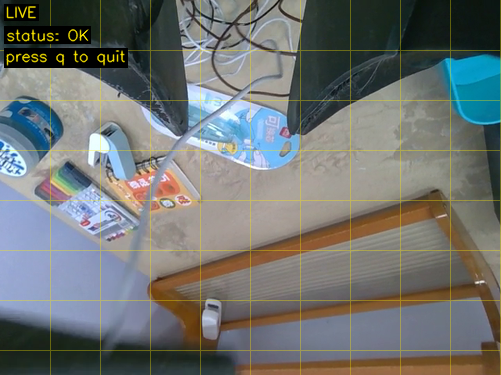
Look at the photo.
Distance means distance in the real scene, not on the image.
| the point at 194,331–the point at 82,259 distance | 25.0cm. |
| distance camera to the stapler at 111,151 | 36.1cm. |
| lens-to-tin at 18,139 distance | 32.6cm. |
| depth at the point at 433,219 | 39.2cm. |
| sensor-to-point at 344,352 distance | 49.7cm. |
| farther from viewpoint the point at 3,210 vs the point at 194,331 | The point at 194,331. |
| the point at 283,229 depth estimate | 45.3cm. |
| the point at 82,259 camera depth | 57.6cm. |
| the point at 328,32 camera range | 9.1cm. |
